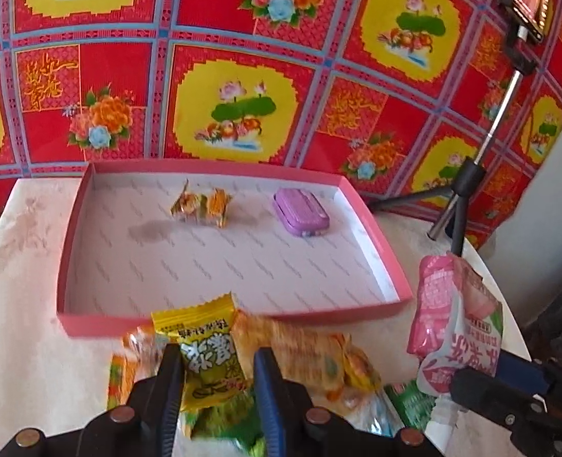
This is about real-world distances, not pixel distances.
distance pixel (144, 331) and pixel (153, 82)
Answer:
20.9 centimeters
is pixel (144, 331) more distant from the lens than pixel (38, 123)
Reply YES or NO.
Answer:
NO
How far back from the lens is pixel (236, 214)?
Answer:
30.1 centimeters
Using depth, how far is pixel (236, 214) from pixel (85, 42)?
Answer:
21.5 centimeters
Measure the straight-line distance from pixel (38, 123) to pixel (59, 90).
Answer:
4.2 centimeters
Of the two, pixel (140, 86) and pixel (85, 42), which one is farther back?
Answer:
pixel (140, 86)
